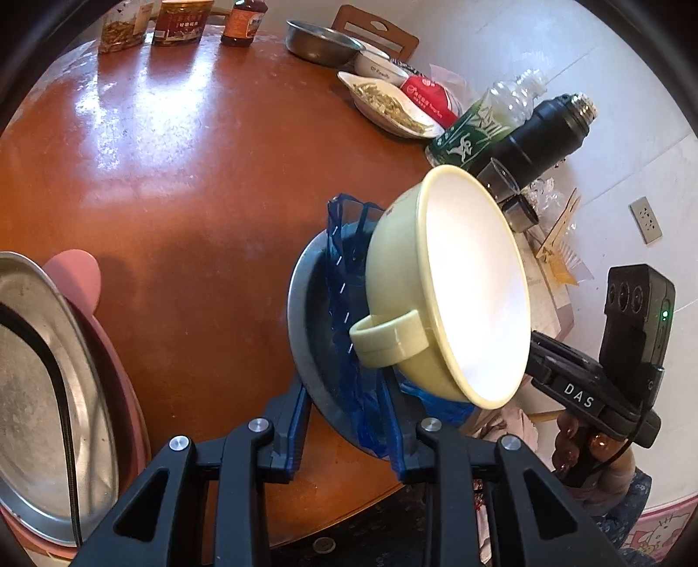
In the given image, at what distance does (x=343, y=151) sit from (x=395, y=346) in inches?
9.90

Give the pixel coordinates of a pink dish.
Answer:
[80,274]

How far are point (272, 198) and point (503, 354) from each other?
185 mm

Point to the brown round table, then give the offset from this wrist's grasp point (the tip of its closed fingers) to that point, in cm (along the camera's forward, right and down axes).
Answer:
(174, 183), offset (1.9, -12.5, -12.2)

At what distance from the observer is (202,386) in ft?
0.401

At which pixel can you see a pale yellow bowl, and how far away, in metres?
[471,287], 0.122 metres

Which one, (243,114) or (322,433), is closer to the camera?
(322,433)

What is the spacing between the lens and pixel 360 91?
0.312m

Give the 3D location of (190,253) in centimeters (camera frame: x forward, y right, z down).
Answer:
(14.3, -9.6, -3.1)

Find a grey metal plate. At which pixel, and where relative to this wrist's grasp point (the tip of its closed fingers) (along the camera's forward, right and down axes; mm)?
[307, 314], offset (-14, -17, -30)

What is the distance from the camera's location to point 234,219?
0.542 ft

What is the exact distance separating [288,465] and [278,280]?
0.121 meters

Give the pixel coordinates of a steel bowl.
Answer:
(318, 42)

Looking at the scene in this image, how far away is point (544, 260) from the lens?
47.0cm

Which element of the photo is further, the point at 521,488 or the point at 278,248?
the point at 278,248

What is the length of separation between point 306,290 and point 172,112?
239 millimetres

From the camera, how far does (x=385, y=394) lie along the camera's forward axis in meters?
0.094

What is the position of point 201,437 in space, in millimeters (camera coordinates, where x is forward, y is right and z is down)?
(112, -75, 69)

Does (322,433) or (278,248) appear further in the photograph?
(278,248)

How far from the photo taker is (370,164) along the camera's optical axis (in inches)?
10.50

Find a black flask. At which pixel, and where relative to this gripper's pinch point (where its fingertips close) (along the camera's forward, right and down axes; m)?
[545,130], offset (0.140, 0.319, -0.314)

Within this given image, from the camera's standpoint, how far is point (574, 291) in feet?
1.914

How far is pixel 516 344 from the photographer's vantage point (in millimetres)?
116
